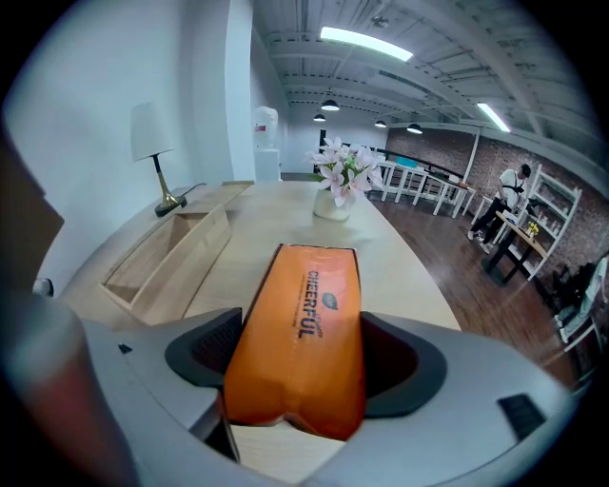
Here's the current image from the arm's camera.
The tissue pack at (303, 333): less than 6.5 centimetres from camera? no
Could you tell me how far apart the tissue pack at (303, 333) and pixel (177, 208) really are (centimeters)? 34.3 centimetres
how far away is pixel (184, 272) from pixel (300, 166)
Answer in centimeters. 524.7 centimetres
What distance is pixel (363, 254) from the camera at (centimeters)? 27.6 centimetres
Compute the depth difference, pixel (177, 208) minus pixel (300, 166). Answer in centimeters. -443.7 centimetres
